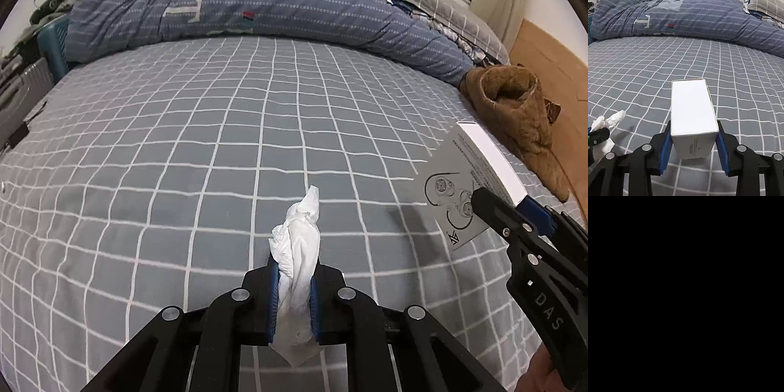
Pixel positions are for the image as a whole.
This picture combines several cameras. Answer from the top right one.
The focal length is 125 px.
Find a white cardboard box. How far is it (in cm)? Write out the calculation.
Location: (692, 108)
Opposite edges: (670, 121), (715, 115)
Size in pixels = √((715 − 670)² + (121 − 115)²) = 45 px
True size ≈ 3.8 cm
Distance from the camera = focal length × true size ÷ size in pixels = 125 × 3.8 ÷ 45 = 10.6 cm
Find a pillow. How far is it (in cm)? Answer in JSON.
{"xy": [783, 10], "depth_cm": 50.8}
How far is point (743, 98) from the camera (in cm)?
30.9
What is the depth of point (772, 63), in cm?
51.9
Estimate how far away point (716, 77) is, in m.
0.378
